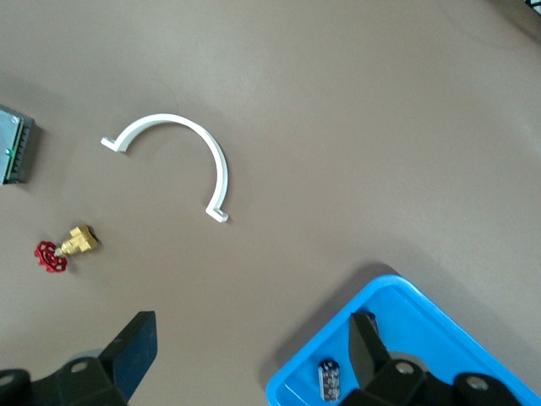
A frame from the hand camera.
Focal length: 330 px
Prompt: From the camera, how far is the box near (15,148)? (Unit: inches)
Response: approx. 17.6 in

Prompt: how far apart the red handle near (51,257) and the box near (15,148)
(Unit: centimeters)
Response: approx. 15.8 cm

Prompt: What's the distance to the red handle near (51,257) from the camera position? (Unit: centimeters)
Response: approx. 46.5 cm

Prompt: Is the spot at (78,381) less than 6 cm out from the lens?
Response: nope

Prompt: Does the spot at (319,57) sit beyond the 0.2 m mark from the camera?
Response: yep

